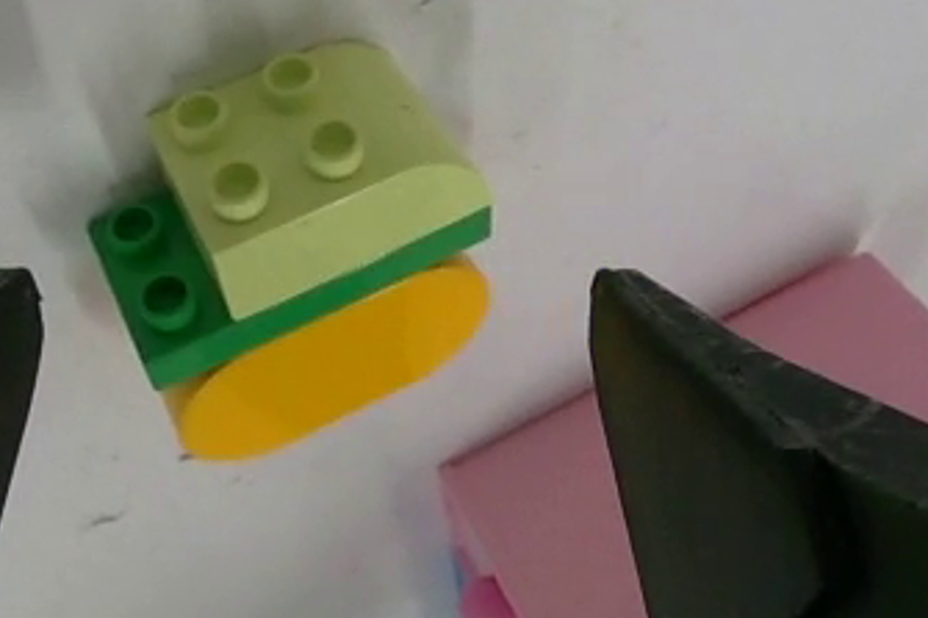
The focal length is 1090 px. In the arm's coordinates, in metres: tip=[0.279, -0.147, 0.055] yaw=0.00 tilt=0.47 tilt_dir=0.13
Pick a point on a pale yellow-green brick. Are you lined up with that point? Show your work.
Pale yellow-green brick: pixel (314, 162)
Spot straight below the gripper: (247, 194)
Error right in the image ≈ 0.012 m
Error up in the image ≈ 0.001 m
Image right, in the arm's axes = (cos(yaw), sin(yaw)) = (cos(0.00), sin(0.00)) = (1.000, 0.000)
Image up, in the arm's axes = (-sin(yaw), cos(yaw)) = (0.000, 1.000)
Move = error right × image right + error up × image up = 0.012 × (1.000, 0.000) + 0.001 × (0.000, 1.000) = (0.012, 0.001) m
Goal = tip + move = (0.279, -0.147) + (0.012, 0.001) = (0.291, -0.146) m
Length of the move = √(0.012² + 0.001²) = 0.012 m
Lined up (within 0.02 m)? 0.012 < 0.02, so yes
